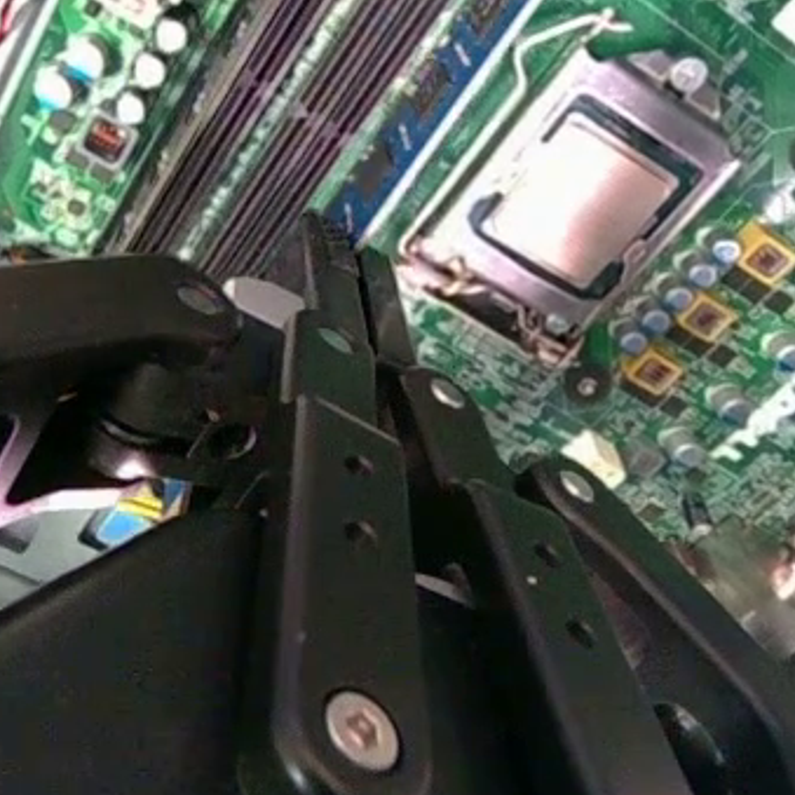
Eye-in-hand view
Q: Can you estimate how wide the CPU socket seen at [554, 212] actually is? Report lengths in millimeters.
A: 65 mm
